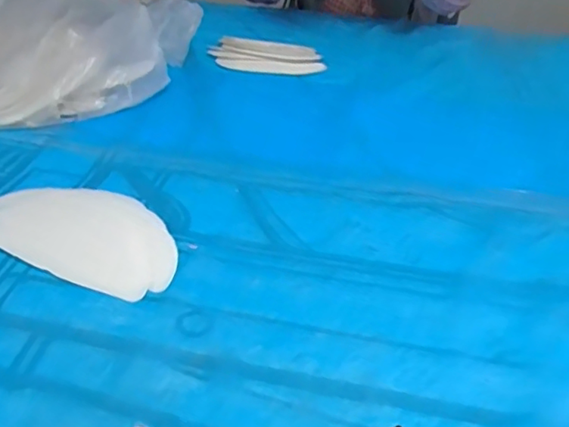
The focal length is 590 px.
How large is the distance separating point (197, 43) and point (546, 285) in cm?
75.4

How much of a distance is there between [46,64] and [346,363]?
0.574 metres

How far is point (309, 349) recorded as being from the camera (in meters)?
0.457

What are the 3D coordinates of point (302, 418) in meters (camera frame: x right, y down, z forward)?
(0.012, 0.139, 0.401)

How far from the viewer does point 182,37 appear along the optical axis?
92.1 centimetres

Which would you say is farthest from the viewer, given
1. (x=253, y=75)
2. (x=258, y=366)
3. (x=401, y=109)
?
(x=253, y=75)

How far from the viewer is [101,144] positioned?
717 mm

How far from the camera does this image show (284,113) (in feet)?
2.674

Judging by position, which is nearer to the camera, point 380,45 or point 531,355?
point 531,355

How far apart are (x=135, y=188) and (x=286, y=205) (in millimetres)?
166

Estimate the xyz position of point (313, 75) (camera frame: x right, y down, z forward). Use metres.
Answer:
(0.047, -0.222, 0.951)

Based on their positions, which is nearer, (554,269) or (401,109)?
(554,269)

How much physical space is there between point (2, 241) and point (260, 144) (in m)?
0.331

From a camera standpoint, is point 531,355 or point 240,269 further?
point 240,269

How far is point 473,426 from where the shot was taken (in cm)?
40.5

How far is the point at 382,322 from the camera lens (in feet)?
1.603

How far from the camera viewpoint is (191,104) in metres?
0.808

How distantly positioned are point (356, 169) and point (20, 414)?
0.448 m

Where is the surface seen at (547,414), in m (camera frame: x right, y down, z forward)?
(0.180, 0.138, 0.414)

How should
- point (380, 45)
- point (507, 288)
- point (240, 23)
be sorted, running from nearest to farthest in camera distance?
point (507, 288), point (380, 45), point (240, 23)

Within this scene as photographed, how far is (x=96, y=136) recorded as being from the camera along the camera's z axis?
73.4cm

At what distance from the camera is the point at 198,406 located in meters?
0.401

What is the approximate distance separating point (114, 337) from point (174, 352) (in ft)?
0.162
